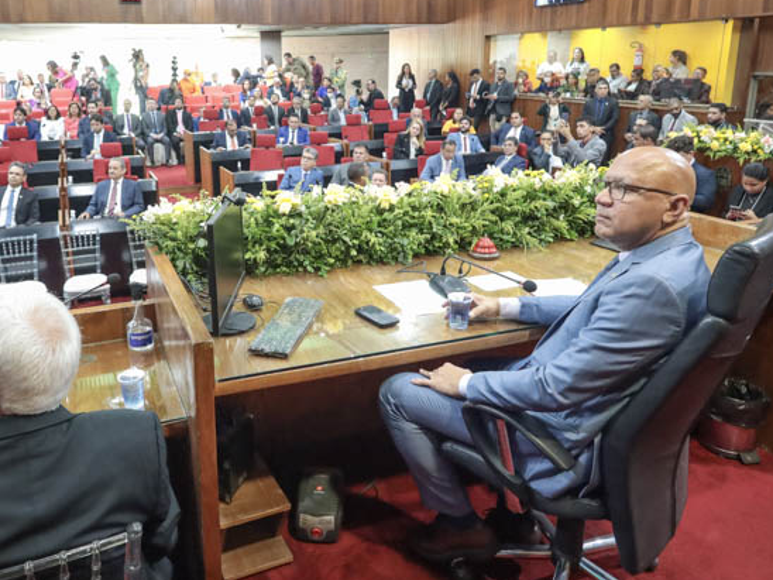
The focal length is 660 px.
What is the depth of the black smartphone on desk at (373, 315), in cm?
229.5
